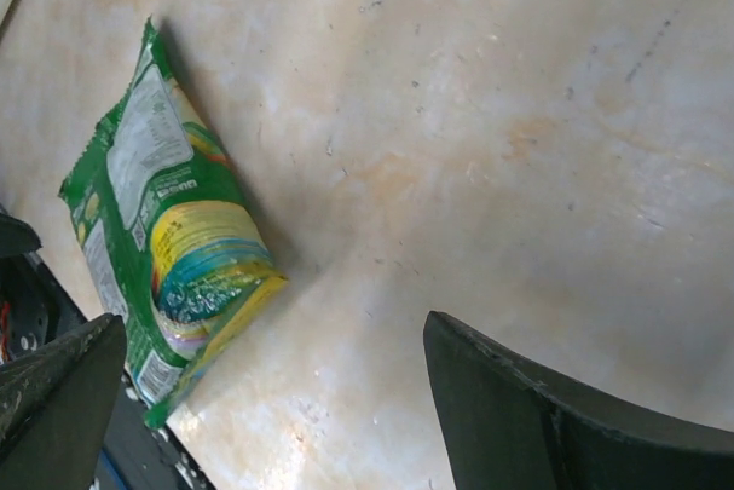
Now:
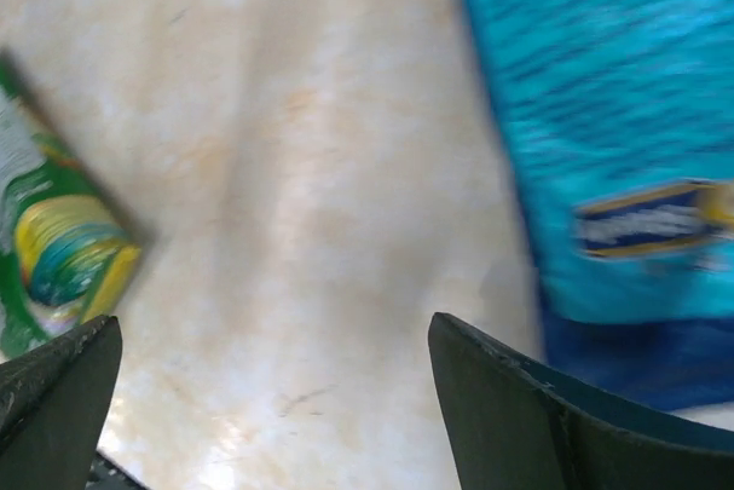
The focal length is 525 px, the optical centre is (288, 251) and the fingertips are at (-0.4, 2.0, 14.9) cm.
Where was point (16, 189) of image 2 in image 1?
[159, 183]
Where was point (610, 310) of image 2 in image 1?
out of view
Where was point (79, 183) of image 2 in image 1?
[227, 186]
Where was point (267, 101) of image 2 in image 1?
[481, 121]
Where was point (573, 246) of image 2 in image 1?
out of view
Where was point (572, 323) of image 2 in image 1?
out of view
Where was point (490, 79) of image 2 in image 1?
out of view
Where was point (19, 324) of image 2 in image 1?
[142, 329]
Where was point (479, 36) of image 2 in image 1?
out of view
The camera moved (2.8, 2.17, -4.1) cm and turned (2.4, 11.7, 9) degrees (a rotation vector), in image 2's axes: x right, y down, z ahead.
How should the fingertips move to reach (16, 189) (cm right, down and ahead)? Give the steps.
In image 1: (159, 183)
Lens distortion: small
Without the rotation = (159, 183) rotated by (-2.4, -11.7, -9) degrees = (30, 232)
Shift in y = 232 - 189 = 43 px
Pixels from centre = 232 - 251 = -19 px
Depth = (focal length * move down - pixels from centre * move ahead) / shift = (525 * 2.17 - (-19) * (-4.1)) / 43 = (1139.25 - 77.9) / 43 = 1061.35 / 43 = 24.7 cm
Right of the camera = (x - centre x) * depth / focal length = (16 - 288) * 24.7 / 525 = -12.8 cm
Down from the camera = (y - centre y) * depth / focal length = (189 - 251) * 24.7 / 525 = -2.9 cm
Offset = (right, down, depth) - fingertips = (-12.8, -2.9, 24.7) - (-0.4, 2.0, 14.9) = (-12.4, -4.9, 9.8) cm
If I closed now, would that point be between the fingertips? no
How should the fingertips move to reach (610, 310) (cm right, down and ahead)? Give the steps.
In image 1: out of view, so can't triangulate
Depth by eye: about 13.3 cm
Right of the camera = (x - centre x) * depth / focal length = (610 - 288) * 13.3 / 525 = 8.2 cm
Down from the camera = (y - centre y) * depth / focal length = (310 - 251) * 13.3 / 525 = 1.5 cm
Offset = (right, down, depth) - fingertips = (8.2, 1.5, 13.3) - (-0.4, 2.0, 14.9) = (8.6, -0.5, -1.6) cm
If I closed now, would that point be between the fingertips? no
